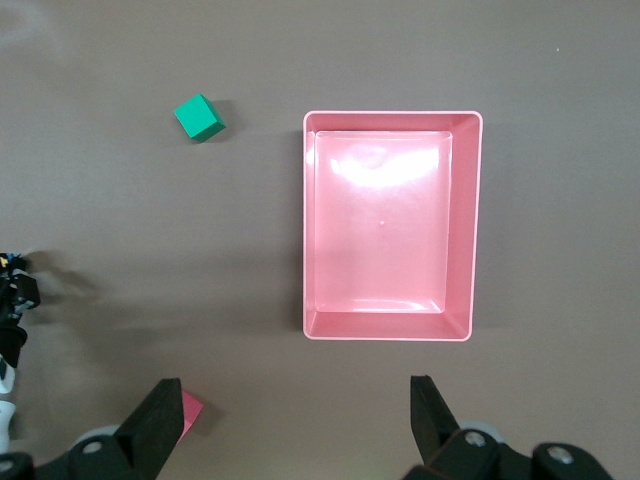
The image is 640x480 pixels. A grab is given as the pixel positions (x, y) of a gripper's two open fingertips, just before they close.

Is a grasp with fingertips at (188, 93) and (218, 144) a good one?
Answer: Yes

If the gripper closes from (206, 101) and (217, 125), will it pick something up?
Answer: No

